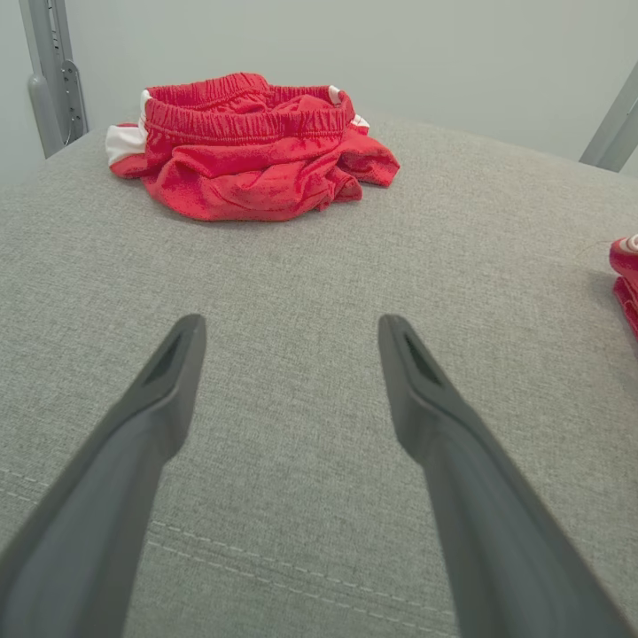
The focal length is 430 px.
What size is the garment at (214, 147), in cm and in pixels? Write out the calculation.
Physical size ≈ 20.2 cm
Edge pixels: (106, 147), (385, 147)
Size in the image = 385 - 106 = 279 px
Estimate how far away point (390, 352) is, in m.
0.097
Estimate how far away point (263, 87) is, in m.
0.328
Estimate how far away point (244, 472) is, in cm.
18.7
